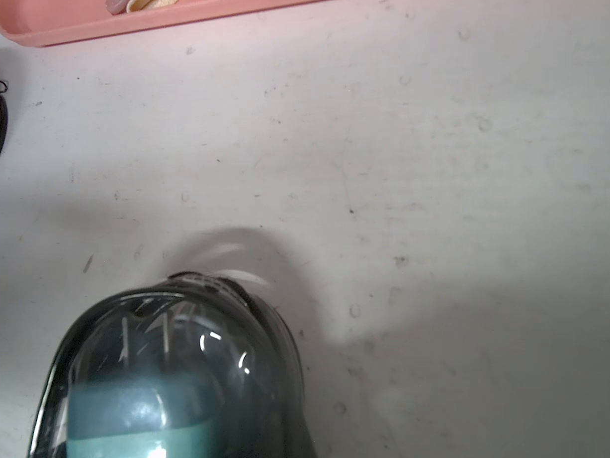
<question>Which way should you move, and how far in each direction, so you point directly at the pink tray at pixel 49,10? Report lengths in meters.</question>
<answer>left by 0.144, up by 0.111</answer>
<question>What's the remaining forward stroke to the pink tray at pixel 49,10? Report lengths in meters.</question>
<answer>0.174</answer>
